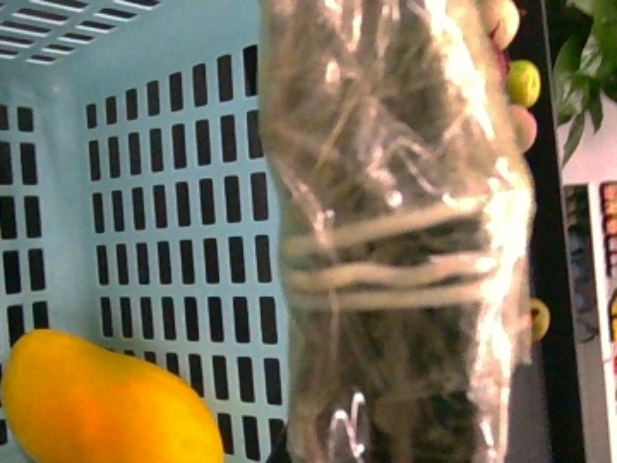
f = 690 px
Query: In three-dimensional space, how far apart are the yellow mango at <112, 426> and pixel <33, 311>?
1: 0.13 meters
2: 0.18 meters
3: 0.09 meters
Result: 3
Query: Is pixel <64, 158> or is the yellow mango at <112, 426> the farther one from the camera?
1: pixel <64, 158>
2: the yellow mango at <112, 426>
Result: 1
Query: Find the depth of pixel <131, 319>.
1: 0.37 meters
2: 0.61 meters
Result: 1
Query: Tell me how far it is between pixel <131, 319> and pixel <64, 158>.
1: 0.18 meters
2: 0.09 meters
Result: 2
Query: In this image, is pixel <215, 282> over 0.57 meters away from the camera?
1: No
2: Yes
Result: 1
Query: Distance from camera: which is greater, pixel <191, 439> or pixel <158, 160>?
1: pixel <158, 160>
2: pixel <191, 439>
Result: 1
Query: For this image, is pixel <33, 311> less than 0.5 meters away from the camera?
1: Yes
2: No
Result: 1
